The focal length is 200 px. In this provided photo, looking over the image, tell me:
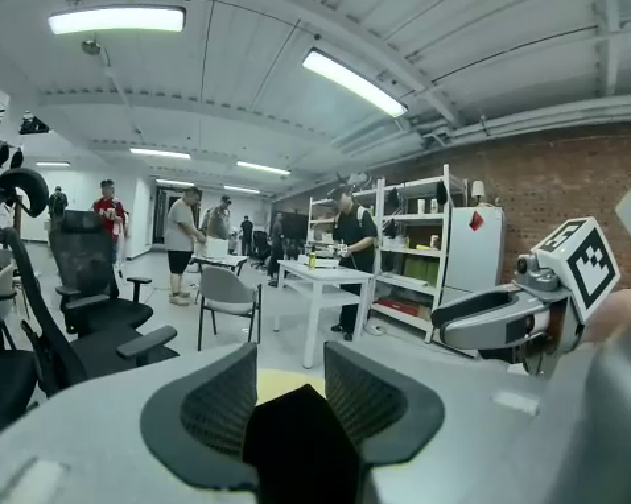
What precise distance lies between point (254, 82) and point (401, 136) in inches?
82.43

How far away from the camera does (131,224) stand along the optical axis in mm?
3773

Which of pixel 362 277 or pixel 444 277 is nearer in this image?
pixel 362 277

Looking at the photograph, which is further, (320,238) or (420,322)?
(320,238)

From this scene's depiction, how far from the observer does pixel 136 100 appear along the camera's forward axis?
1.617 meters

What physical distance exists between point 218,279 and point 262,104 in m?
2.501

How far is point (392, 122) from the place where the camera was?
239.7cm

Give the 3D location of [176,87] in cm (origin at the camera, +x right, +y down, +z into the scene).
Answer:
(-171.3, -213.2, 170.6)

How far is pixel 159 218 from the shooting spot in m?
4.804

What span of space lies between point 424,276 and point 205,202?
17.377ft

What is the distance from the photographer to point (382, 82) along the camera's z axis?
1.784 metres

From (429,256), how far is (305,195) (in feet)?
11.311

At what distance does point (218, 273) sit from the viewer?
1276 mm

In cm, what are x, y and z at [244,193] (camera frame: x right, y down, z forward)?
(-181.2, -153.8, 482.1)

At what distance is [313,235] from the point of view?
4.229 m

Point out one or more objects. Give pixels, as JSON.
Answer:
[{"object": "bag", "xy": [304, 461]}]

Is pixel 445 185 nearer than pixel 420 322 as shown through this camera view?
Yes

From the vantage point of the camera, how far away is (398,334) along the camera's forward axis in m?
2.274
